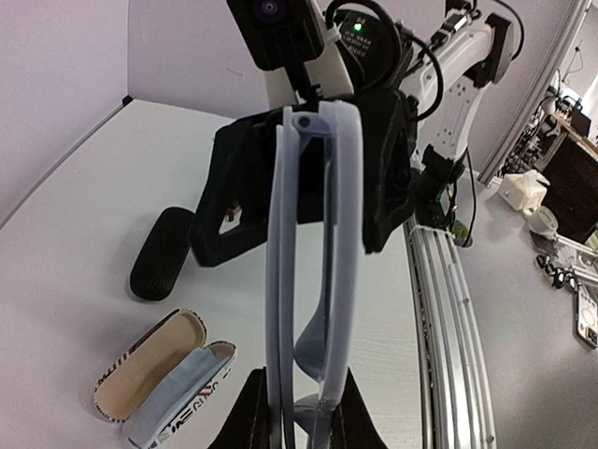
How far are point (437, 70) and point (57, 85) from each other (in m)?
0.647

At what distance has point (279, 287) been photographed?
0.073 meters

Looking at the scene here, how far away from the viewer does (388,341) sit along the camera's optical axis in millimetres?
422

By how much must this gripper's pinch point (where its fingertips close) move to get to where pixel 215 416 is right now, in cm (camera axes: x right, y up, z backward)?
(-8.4, -16.9, -21.2)

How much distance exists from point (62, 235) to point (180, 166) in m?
0.265

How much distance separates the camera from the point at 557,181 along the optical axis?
1.447 m

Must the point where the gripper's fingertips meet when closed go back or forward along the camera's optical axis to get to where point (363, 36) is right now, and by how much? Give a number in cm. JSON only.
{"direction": "forward", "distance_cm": 10.8}

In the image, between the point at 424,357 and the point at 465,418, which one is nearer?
the point at 465,418

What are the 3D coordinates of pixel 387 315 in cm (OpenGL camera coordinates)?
(14.8, -14.7, -45.5)

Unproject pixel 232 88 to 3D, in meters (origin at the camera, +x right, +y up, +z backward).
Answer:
(-0.146, 0.328, -0.747)

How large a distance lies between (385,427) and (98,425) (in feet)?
1.122

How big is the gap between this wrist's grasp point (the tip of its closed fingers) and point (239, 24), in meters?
0.160

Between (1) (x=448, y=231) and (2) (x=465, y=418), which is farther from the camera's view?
(1) (x=448, y=231)

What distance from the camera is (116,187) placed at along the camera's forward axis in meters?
0.519

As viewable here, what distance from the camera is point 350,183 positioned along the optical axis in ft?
0.203

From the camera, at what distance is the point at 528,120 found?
0.654 m

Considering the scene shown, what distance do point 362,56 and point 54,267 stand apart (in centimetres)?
47.3

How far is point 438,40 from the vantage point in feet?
0.996

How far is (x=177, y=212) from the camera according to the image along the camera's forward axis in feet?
1.522

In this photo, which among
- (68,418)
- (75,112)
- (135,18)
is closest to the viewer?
(68,418)

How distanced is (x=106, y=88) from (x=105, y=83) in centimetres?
1.4

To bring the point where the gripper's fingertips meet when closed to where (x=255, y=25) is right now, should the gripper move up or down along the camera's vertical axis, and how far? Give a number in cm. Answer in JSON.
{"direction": "up", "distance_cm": 15.0}

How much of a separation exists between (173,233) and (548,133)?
348.6 centimetres

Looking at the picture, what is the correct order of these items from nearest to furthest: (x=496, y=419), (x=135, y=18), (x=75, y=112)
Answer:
(x=496, y=419), (x=75, y=112), (x=135, y=18)

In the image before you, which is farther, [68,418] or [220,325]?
[220,325]

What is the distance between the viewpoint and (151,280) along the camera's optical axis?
37.9 cm

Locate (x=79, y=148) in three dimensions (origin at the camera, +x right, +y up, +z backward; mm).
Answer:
(-452, 152, -571)
